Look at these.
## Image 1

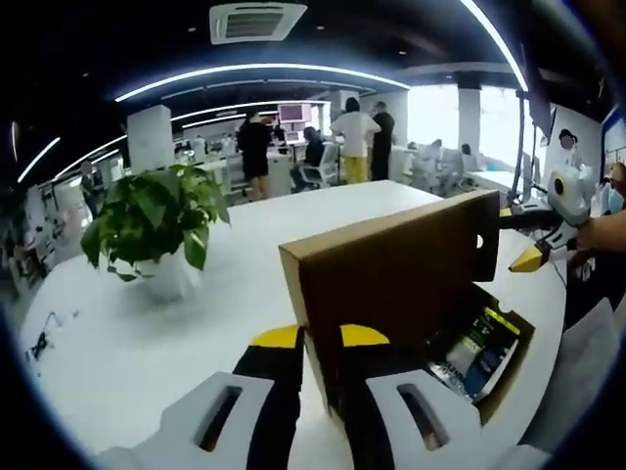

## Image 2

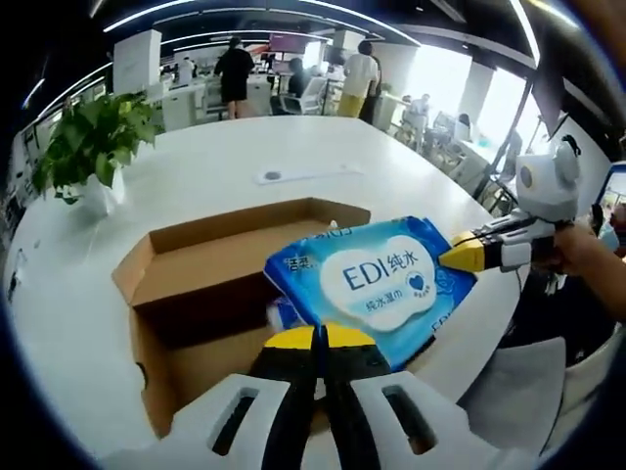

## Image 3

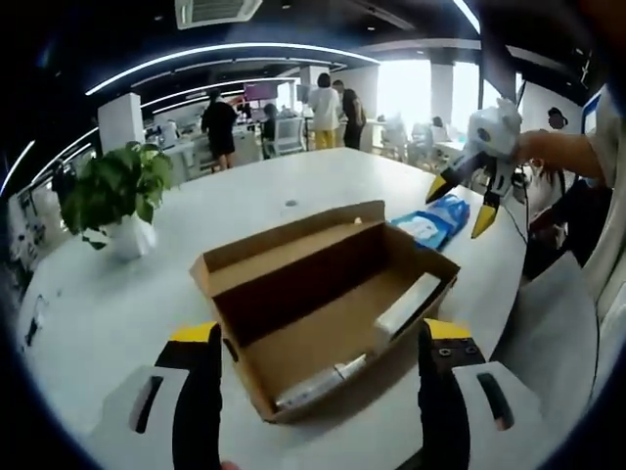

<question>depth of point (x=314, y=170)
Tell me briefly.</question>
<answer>0.87 m from the camera.</answer>
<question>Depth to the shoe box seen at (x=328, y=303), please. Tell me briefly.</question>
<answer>Estimated at 0.30 m.</answer>
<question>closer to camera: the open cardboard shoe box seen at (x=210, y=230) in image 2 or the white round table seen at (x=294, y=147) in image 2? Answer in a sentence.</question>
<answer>The open cardboard shoe box is the nearer one.</answer>
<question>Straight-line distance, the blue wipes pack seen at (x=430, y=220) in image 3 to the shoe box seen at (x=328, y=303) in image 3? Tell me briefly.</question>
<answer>Somewhere around 0.32 m.</answer>
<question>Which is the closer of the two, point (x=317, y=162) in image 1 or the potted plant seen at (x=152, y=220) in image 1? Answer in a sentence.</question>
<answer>The potted plant seen at (x=152, y=220) in image 1 is closer.</answer>
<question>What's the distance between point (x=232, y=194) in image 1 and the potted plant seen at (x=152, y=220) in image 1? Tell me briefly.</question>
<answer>Roughly 2.86 m in a straight line.</answer>
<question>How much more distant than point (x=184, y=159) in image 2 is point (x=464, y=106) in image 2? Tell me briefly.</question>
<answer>Estimated 2.56 m.</answer>
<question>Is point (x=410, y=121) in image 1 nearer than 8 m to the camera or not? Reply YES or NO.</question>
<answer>YES</answer>
